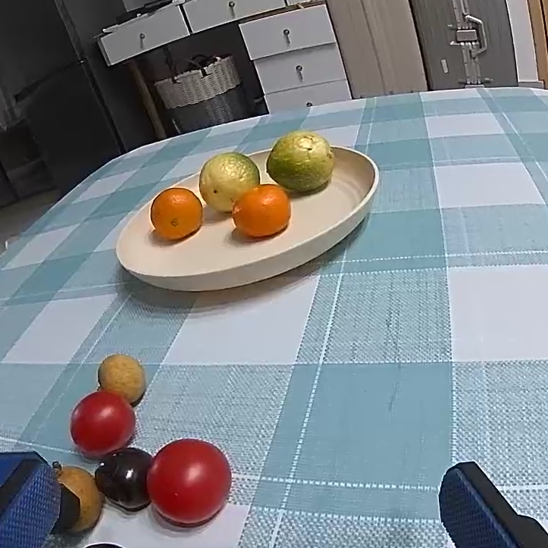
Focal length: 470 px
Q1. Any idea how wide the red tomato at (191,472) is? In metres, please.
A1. 0.03 m

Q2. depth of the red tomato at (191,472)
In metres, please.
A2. 0.18 m

